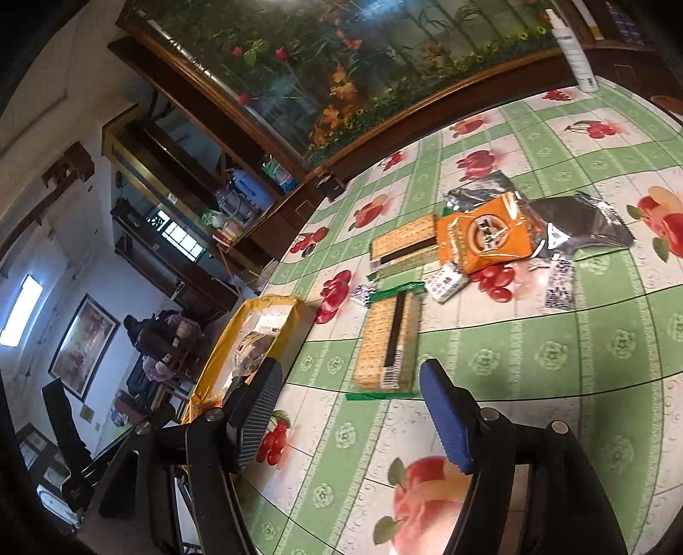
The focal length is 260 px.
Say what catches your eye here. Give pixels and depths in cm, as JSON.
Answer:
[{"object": "worktop", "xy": [555, 363], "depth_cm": 12.1}, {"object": "orange packet", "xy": [487, 237], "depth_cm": 19.9}, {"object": "long cracker sleeve", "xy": [388, 341], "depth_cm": 20.8}]

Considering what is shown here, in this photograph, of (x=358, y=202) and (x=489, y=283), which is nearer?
(x=489, y=283)

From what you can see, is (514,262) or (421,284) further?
(421,284)

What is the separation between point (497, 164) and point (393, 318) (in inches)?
10.12

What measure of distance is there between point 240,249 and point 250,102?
126.4cm

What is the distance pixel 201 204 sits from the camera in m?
1.922

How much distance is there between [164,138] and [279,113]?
1433 millimetres

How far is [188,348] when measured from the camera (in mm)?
2828

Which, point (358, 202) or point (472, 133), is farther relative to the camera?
point (358, 202)

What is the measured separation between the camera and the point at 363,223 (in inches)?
17.13

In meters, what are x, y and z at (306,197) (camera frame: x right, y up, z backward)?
(-0.254, 0.586, -1.513)

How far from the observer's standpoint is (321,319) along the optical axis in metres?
0.336

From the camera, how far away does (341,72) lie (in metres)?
0.911

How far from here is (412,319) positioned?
0.215 metres

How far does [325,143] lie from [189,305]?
3970 millimetres

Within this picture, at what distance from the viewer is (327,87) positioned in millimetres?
999

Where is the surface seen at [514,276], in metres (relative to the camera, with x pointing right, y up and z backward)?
(0.132, 0.015, -0.180)

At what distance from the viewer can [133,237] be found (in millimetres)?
2831
